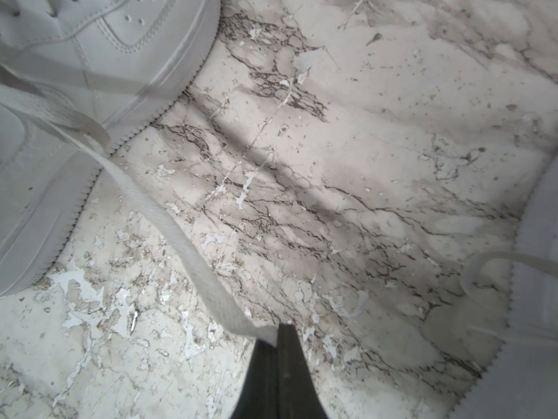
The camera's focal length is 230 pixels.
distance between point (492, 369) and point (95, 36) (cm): 28.6
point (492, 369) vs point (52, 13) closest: point (52, 13)
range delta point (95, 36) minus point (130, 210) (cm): -5.5
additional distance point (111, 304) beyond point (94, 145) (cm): 3.4
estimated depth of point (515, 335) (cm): 14.9
